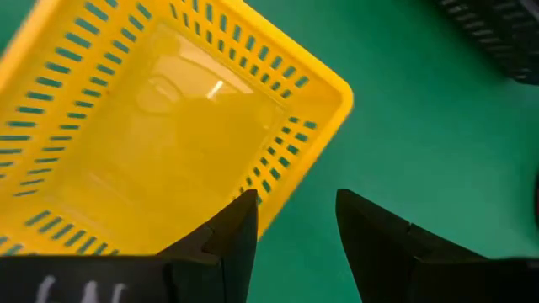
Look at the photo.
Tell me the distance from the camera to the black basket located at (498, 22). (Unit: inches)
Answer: 5.4
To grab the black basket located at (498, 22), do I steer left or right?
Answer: right
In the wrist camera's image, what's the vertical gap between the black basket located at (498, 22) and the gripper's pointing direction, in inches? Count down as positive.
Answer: -2.7
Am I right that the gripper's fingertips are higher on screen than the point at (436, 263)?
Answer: yes
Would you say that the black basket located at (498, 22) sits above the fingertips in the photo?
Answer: yes
